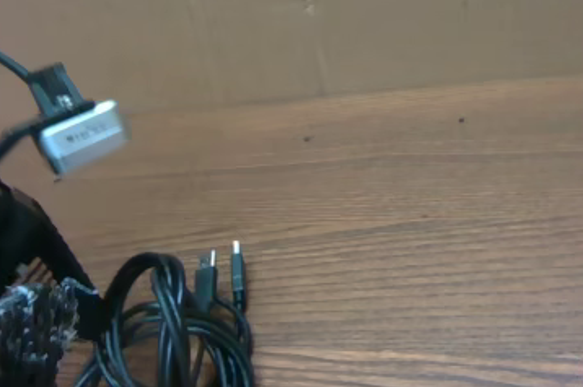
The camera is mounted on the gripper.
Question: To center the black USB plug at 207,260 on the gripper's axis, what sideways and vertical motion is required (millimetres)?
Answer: It's 90 mm left and 170 mm down in the gripper's frame.

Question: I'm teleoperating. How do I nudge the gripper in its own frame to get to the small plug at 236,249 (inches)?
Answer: In the end effector's own frame, reaching the small plug at 236,249 takes a move of 2.9 in left, 7.0 in down and 9.5 in forward.

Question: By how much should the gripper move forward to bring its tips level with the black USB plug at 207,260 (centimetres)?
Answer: 21.9 cm in the pointing direction.

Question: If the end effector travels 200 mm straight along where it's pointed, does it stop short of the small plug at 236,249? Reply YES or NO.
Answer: YES

